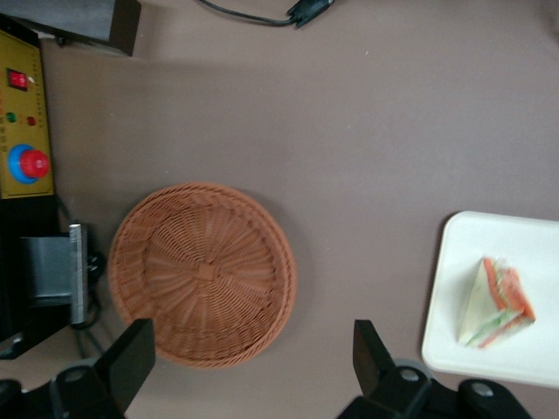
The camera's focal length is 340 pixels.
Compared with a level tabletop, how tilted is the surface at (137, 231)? around 58 deg
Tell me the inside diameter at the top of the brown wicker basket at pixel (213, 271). around 27 centimetres
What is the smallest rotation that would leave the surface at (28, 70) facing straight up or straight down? around 89 deg
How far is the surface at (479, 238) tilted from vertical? around 89 deg
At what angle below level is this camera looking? around 83 deg
